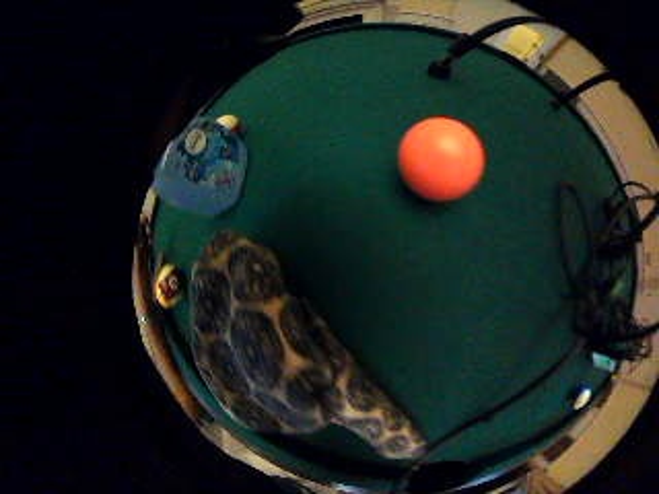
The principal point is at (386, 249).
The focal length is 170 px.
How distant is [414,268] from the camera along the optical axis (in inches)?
5.00

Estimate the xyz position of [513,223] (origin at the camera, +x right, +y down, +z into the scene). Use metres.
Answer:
(0.115, -0.023, 0.123)

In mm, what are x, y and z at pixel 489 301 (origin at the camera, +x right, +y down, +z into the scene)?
(85, 44, 119)

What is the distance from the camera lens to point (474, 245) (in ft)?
0.408

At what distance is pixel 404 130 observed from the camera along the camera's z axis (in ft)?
0.453

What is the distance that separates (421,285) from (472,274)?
0.043m

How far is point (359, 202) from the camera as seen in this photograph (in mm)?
135

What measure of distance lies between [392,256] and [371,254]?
0.053ft

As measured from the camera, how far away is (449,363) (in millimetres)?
117

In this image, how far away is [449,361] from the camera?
0.384 feet

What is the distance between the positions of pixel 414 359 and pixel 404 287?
0.209ft

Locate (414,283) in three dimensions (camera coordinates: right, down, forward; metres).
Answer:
(0.022, 0.026, 0.126)

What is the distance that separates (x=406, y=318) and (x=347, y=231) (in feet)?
0.274

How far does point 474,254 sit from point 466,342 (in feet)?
0.246

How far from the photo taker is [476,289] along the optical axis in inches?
4.77

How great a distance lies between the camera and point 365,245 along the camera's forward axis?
5.19 inches

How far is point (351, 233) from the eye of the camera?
0.439ft

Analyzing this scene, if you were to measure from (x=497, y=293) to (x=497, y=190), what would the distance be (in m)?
0.091
